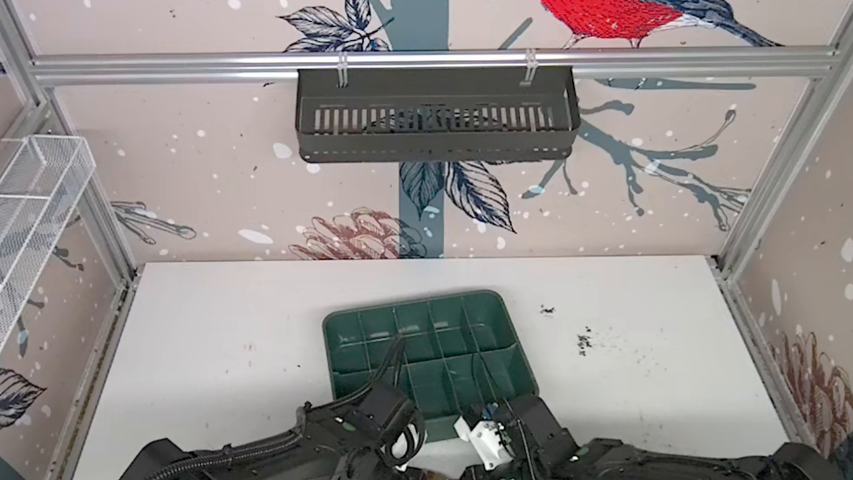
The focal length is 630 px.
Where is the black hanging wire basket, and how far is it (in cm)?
(341, 115), 95.2 cm
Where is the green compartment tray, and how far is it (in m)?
(459, 352), 1.104 m
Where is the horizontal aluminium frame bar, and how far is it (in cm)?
(722, 63), 93.2 cm
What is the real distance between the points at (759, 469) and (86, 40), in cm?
99.1
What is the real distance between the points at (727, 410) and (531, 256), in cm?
44.6
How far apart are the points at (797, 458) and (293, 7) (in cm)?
83.0
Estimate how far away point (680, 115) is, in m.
1.04
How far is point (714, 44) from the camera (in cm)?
94.7
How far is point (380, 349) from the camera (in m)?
1.11
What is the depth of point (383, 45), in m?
0.95
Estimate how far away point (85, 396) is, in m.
1.10
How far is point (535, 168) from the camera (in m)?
1.12
